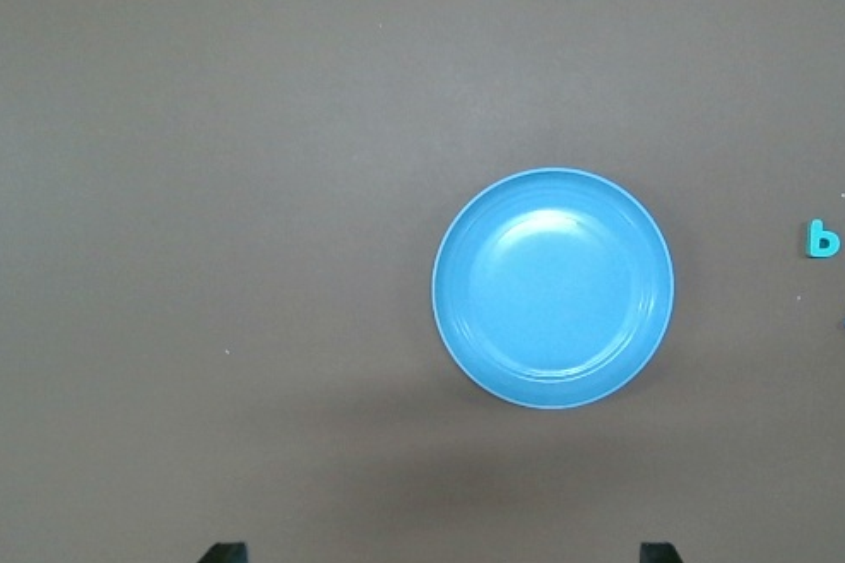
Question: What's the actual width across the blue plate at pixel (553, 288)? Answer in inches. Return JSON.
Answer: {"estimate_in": 7.8}

